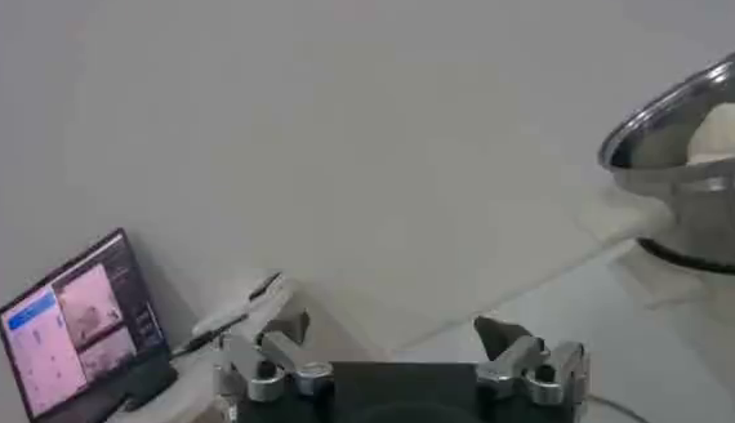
**Question:** How far away from the viewer does the surface at (29, 84) sit? Answer in inches.
**Answer:** 29.9 inches.

**Question:** Work out how far the surface at (725, 261) is from the camera's viewpoint. Answer in inches.
**Answer:** 10.0 inches.

**Question:** The surface at (223, 266) from the surface at (711, 422), distance? Answer in inches.
**Answer:** 27.7 inches.

**Question:** How much farther than the surface at (500, 105) is the surface at (223, 266) from the camera? Answer in inches.
**Answer:** 5.9 inches.

